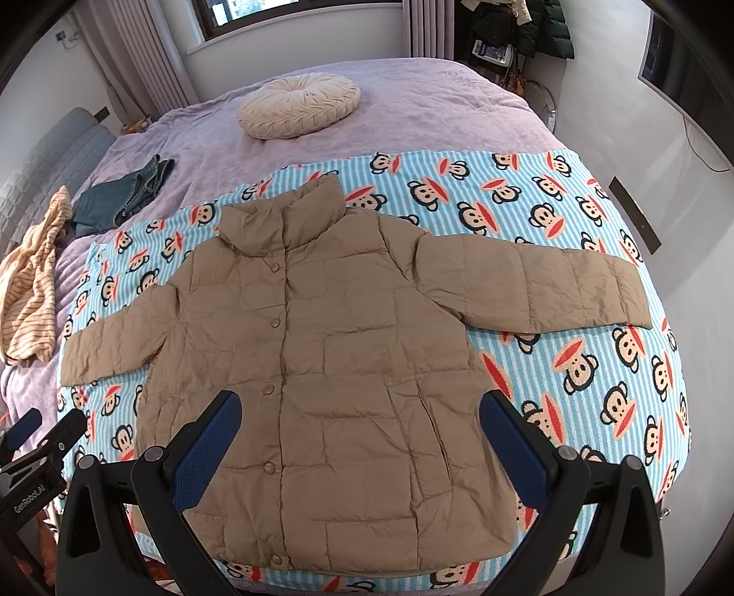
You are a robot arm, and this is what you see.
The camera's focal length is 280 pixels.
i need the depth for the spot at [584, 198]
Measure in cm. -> ~42.8 centimeters
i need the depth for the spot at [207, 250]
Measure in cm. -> ~45.8 centimeters
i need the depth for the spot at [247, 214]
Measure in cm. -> ~45.7 centimeters
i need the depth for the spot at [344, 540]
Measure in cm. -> ~23.8 centimeters
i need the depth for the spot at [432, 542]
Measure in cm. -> ~23.1 centimeters
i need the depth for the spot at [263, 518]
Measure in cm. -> ~25.4 centimeters
